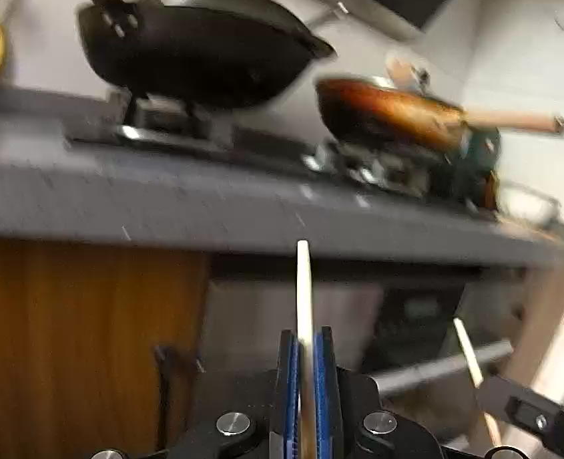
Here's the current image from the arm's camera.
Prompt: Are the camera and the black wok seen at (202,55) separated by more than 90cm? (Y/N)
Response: N.

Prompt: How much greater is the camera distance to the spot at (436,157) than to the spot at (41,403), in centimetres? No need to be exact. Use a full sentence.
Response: Seen from the camera, the spot at (436,157) lies further off than the spot at (41,403) by about 44cm.

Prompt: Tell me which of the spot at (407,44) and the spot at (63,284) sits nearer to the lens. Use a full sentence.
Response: In this photo, of the spot at (407,44) and the spot at (63,284), the one closer to the camera is the spot at (63,284).

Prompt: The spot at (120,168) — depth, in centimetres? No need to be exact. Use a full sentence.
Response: Seen from the camera, the spot at (120,168) lies at a depth of 24cm.

